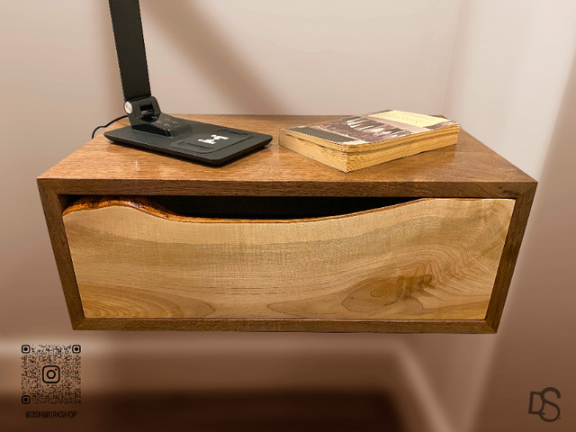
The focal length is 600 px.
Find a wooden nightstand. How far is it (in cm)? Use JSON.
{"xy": [286, 238], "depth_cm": 56.4}
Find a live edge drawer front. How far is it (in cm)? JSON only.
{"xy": [290, 263], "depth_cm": 57.7}
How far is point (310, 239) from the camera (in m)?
0.567
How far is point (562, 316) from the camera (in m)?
0.673
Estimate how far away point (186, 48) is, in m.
0.836
